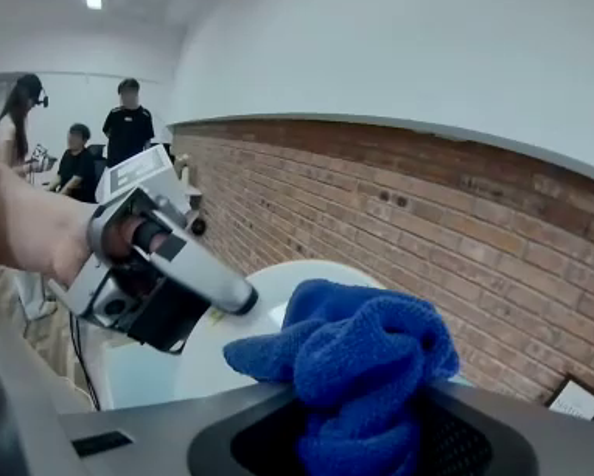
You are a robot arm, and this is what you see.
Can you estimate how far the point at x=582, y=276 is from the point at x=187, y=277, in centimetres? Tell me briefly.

The point at x=187, y=277 and the point at x=582, y=276 sit about 74.2 cm from each other.

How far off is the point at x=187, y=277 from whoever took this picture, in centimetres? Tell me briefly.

The z-distance from the camera to the point at x=187, y=277 is 15.9 cm.

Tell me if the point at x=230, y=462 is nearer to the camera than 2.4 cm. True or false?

false

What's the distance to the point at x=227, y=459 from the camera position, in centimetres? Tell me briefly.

The point at x=227, y=459 sits 4.6 cm from the camera.

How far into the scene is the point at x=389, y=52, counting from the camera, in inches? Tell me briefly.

The camera is separated from the point at x=389, y=52 by 22.3 in.

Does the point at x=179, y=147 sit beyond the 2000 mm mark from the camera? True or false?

true

